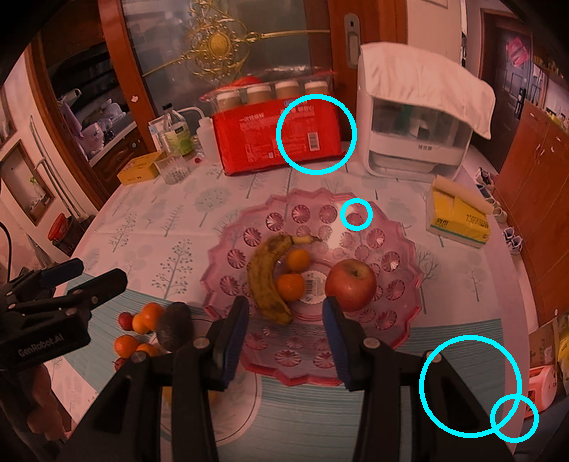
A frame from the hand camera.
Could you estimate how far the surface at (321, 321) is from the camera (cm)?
27.7 cm
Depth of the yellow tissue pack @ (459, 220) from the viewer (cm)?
28.8 cm
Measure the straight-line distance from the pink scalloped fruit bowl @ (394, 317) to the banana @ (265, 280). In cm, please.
16.6 cm
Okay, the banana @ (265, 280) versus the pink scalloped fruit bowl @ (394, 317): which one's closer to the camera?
the pink scalloped fruit bowl
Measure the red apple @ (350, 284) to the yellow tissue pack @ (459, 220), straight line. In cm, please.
25.0 cm
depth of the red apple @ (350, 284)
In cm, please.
24.1 cm
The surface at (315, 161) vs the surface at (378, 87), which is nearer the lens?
the surface at (378, 87)
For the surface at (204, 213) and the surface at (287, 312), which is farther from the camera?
the surface at (204, 213)
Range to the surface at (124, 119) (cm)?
112.6 cm
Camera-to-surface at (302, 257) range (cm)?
31.0 cm
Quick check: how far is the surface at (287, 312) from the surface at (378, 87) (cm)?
37.1 cm
